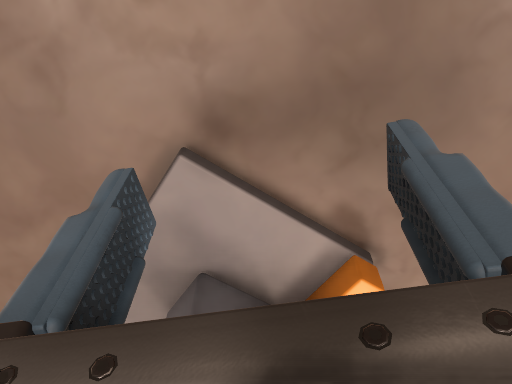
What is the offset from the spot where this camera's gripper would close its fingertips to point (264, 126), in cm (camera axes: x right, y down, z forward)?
(0.2, -2.9, 5.9)

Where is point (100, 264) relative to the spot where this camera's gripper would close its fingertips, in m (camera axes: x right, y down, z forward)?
(-0.048, 0.027, -0.038)

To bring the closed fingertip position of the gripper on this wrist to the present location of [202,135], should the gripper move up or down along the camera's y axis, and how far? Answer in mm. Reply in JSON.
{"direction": "up", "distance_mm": 25}

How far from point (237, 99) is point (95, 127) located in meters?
0.08

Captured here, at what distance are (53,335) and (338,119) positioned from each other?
0.17 metres

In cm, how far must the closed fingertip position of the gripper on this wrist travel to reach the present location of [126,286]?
6.3

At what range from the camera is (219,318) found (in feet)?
0.22

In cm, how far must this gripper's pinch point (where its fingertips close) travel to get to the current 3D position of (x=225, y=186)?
6.9

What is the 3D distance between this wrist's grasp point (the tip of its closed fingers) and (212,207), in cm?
8.0

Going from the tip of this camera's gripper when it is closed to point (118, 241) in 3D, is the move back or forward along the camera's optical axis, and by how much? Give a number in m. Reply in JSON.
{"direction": "back", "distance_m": 0.025}

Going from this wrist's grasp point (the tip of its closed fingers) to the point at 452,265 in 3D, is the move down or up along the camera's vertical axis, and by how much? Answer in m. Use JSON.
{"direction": "down", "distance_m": 0.024}

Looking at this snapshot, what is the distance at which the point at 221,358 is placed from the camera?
61mm

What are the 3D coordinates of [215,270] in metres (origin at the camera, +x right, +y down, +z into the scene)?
(-0.026, 0.051, 0.254)

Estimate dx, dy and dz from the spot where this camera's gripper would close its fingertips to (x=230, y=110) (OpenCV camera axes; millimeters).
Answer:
(-16, -37, 54)

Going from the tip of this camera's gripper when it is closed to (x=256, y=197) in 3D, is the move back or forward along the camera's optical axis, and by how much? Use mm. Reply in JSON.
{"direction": "forward", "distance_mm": 71}

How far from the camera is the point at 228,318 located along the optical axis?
67mm

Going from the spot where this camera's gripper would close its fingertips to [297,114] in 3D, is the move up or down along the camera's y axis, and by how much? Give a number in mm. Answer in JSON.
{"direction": "up", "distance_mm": 35}

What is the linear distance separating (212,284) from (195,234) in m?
0.04

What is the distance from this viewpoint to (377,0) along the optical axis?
179mm

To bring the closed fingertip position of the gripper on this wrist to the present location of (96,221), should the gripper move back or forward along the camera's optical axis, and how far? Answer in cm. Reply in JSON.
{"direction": "back", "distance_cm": 3.1}
